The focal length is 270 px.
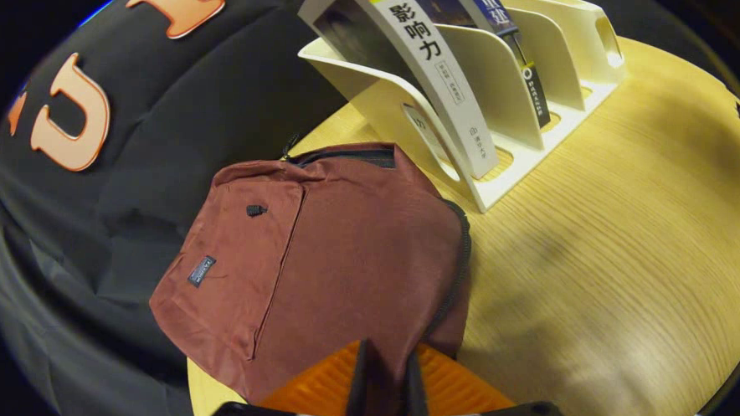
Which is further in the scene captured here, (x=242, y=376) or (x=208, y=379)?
(x=208, y=379)

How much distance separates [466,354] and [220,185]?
442mm

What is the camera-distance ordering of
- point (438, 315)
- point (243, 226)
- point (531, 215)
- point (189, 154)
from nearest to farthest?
point (438, 315)
point (531, 215)
point (243, 226)
point (189, 154)

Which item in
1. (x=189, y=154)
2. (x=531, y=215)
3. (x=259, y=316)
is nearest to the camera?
(x=531, y=215)

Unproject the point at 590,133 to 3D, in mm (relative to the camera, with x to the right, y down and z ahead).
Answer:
(207, -90, 182)

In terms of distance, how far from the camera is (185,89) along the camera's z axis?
0.384m

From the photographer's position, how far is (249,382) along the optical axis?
0.197 meters

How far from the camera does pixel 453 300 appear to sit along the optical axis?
0.149 meters

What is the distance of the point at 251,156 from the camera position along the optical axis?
1.847 feet

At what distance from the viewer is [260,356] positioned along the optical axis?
0.211 metres

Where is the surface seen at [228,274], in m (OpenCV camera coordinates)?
(-0.183, 0.093, 0.301)

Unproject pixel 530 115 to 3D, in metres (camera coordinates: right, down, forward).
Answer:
(0.128, -0.090, 0.178)

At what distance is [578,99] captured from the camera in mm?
194

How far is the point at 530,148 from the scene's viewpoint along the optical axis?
0.211m

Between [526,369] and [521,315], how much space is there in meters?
0.041

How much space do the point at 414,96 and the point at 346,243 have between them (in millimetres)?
141

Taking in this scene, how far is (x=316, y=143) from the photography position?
0.493 metres

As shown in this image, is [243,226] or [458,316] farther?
[243,226]

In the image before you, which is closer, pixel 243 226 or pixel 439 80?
pixel 439 80

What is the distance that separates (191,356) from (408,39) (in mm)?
407

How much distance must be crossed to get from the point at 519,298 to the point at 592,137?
0.185 m

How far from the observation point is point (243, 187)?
371 millimetres

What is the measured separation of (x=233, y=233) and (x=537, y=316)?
0.361 m
